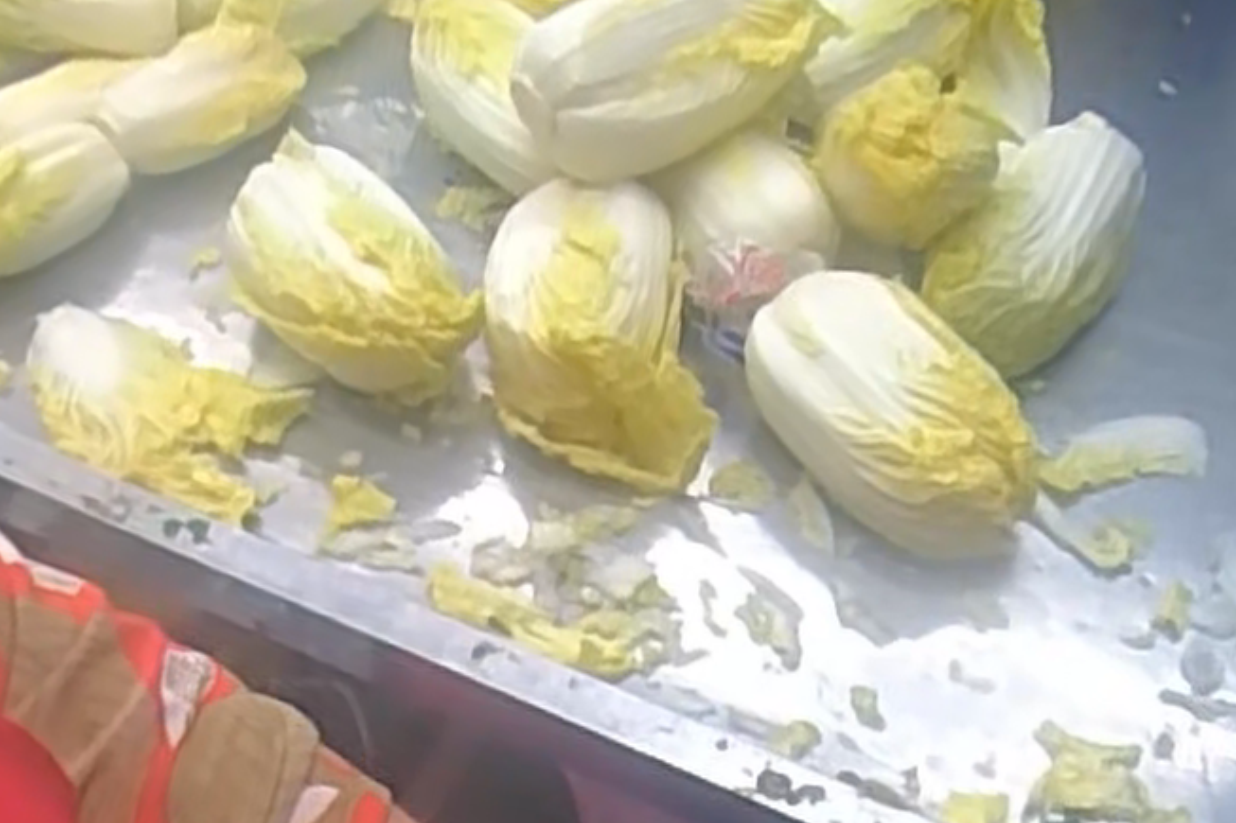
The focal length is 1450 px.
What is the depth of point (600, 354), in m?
0.588
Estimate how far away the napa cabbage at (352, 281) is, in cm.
63.7
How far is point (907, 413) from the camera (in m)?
0.563
